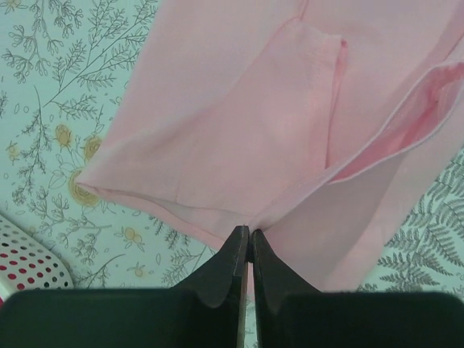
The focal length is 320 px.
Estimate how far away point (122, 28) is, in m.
0.278
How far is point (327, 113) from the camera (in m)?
0.254
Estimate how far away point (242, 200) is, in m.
0.283
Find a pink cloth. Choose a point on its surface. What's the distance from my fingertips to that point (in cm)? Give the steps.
Where the fingertips would meet: at (248, 234), depth ≈ 14.9 cm
Pink cloth: at (278, 117), depth ≈ 26.3 cm
Forward = object depth - fingertip depth = 26.3 - 14.9 = 11.4 cm
Right of the fingertips ≈ 2.4 cm
Down from the fingertips ≈ -8.4 cm
Total distance = √(forward² + right² + down²) = √(11.4² + 2.4² + (-8.4)²) = 14.4 cm
